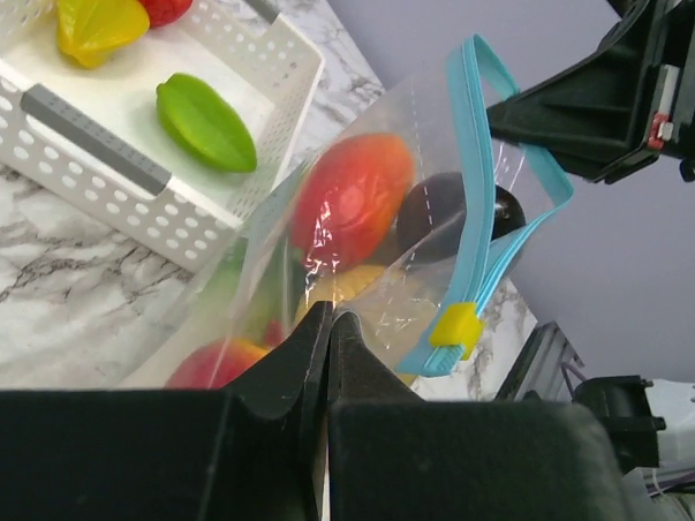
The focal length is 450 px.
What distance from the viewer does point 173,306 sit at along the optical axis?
319 millimetres

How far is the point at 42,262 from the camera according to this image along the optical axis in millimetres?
274

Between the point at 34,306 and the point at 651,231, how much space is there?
0.749 meters

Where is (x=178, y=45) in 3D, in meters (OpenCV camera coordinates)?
(-0.172, -0.218, 0.457)

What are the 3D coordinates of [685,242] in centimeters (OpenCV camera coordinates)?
(48.5, -2.6, 64.0)

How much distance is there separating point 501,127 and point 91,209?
0.881 feet

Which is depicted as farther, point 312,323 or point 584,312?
point 584,312

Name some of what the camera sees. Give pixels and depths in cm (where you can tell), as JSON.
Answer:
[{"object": "yellow slider", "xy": [455, 326]}, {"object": "white basket", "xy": [208, 229], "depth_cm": 28.7}]

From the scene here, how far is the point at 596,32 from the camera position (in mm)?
634

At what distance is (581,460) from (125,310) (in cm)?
31.0

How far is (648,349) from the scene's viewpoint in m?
0.705

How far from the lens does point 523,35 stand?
0.683 m

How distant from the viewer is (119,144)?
0.251 meters

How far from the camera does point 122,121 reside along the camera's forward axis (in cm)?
36.4

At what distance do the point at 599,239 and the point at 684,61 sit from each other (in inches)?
20.05

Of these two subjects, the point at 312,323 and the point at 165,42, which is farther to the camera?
the point at 165,42

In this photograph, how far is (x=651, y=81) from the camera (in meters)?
0.246

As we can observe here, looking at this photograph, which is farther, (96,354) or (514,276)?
(514,276)
